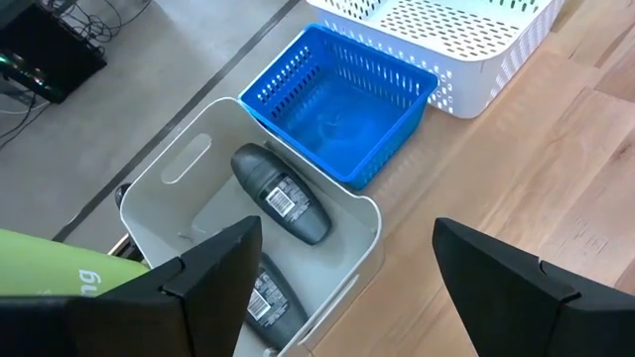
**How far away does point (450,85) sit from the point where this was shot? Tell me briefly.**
Close to 10 inches.

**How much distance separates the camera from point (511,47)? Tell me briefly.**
The camera is 8 inches from point (511,47).

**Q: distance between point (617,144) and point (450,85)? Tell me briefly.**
Approximately 5 inches.

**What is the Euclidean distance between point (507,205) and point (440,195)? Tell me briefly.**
Around 2 inches, point to point.

